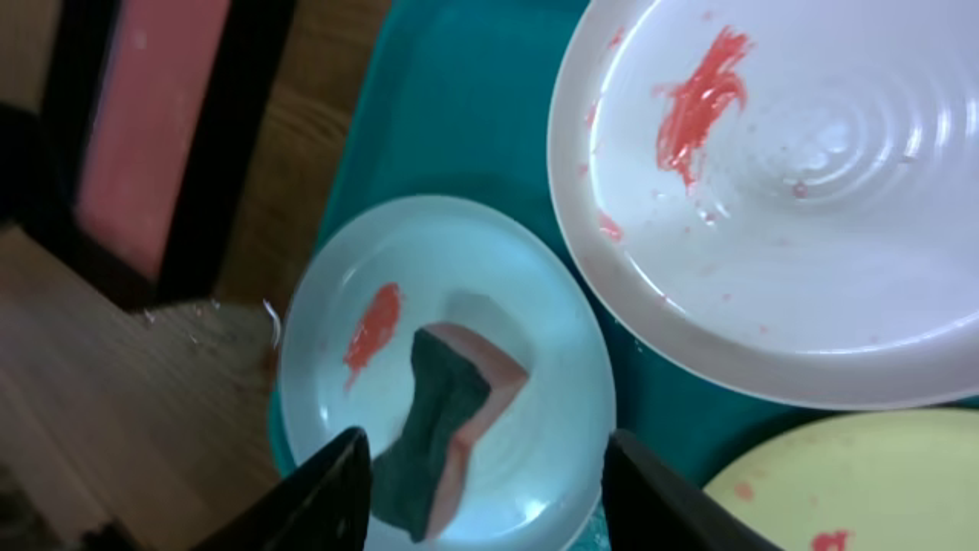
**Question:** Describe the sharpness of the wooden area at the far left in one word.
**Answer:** Blurry

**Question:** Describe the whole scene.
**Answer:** Three dishes with red smears on them sit on or near a teal surface, and a two-tone sponge lies on one of them. Black gripper fingers reach in from the bottom edge. A wooden surface and a black-edged pinkish object are on the left.

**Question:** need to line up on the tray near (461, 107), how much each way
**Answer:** Shift it 0.5 inches left and 1.7 inches up.

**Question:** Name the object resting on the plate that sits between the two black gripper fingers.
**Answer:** It is a sponge with a dark green side and a pinkish side.

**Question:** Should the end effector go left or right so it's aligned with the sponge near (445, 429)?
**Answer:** The sponge near (445, 429)? left.

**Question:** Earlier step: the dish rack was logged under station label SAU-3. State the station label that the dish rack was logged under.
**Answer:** The dish rack was logged under station label SAU-3.

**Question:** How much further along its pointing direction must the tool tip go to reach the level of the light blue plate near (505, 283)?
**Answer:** Close to 5.8 inches.

